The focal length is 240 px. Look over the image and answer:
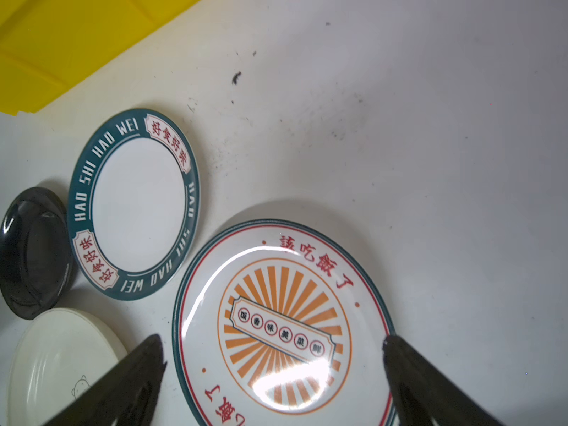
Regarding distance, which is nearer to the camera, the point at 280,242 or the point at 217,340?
the point at 280,242

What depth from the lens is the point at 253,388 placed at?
19.7 cm

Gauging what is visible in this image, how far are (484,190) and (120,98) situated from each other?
35.7 cm

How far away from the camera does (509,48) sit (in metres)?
0.163

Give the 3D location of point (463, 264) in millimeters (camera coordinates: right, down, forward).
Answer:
(117, 32, 164)

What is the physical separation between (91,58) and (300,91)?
255 millimetres

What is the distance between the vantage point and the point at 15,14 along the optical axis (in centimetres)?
19.9

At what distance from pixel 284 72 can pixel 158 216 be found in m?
0.176

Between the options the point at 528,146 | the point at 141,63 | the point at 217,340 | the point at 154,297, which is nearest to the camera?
the point at 528,146

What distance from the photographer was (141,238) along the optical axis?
0.245 m

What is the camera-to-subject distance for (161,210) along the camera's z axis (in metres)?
0.235

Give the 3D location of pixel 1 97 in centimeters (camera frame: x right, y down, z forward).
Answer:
(-35.0, -13.4, 27.5)

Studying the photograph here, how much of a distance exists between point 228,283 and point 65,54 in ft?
0.974

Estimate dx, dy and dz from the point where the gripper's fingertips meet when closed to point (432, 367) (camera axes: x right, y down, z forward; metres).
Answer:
(0.049, -0.008, -0.023)

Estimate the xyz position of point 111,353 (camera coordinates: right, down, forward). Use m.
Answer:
(-0.162, 0.123, 0.215)

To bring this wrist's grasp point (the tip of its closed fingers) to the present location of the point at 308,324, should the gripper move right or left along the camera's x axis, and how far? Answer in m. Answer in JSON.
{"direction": "right", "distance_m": 0.025}

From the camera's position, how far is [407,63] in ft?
0.593

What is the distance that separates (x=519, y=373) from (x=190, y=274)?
0.235 metres

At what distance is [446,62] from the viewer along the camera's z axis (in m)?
0.173

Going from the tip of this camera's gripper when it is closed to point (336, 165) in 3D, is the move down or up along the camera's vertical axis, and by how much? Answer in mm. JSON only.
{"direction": "up", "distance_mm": 85}

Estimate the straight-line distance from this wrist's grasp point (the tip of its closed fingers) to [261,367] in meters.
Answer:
0.123

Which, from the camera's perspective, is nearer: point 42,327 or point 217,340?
point 217,340

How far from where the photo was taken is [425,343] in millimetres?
168

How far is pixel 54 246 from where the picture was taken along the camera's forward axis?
279 mm

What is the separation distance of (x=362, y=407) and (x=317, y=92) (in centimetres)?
22.5

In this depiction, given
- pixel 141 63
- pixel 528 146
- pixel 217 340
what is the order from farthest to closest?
pixel 141 63 → pixel 217 340 → pixel 528 146

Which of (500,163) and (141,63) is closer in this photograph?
(500,163)
